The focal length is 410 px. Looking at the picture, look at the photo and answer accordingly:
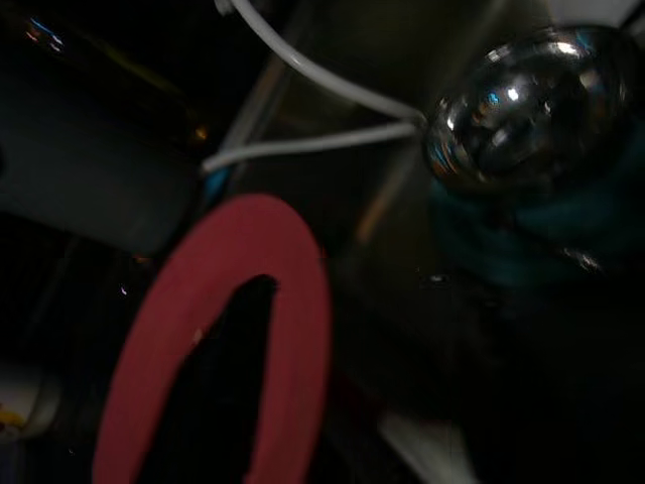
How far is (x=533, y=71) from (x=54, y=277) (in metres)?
0.526

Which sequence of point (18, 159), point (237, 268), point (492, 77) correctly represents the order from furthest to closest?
1. point (492, 77)
2. point (18, 159)
3. point (237, 268)

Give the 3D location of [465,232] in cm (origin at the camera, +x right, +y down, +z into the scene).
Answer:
(12.2, -0.6, 36.2)

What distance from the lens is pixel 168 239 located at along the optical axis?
1.216 feet

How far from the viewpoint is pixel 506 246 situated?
0.329m

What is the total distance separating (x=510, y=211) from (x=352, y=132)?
0.556 feet

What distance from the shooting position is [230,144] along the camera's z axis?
39.6cm

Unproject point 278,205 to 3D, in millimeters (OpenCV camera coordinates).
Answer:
(-25, -18, 214)

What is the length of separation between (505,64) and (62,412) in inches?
21.13

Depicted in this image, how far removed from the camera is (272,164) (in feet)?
1.286

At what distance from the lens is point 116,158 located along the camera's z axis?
0.335 meters

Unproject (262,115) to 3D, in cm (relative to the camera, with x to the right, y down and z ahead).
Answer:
(-6.3, -11.9, 39.6)

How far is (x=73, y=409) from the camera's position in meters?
0.399

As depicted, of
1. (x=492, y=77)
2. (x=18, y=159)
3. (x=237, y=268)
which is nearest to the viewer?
(x=237, y=268)

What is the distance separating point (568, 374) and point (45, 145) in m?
0.356

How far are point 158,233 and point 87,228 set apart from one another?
56 millimetres

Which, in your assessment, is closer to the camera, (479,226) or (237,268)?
(237,268)

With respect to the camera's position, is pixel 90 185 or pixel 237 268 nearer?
pixel 237 268

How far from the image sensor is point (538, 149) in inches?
12.74

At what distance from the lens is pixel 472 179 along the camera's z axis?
0.333 m

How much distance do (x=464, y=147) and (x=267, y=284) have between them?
0.296 m

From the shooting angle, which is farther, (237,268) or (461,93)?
(461,93)

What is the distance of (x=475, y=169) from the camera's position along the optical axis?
13.44 inches
